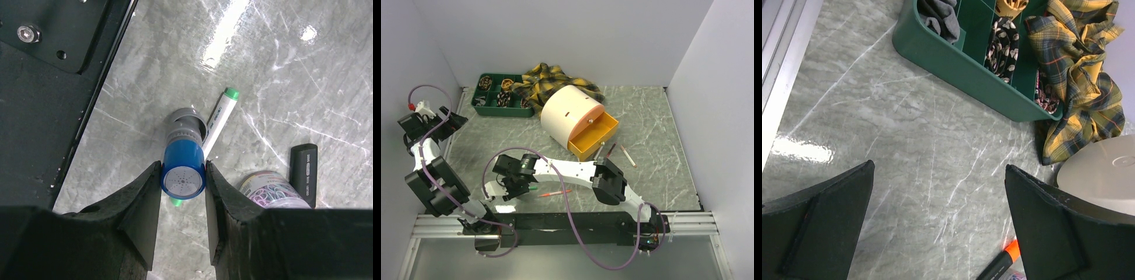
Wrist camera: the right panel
Query: Should the TCP slide left or right to align with the black highlighter @ (1000, 265)?
Result: Hmm, right.
Query: distance from camera to the black highlighter @ (1000, 265)? (Unit: centimetres)
Result: I'd say 36.8 cm.
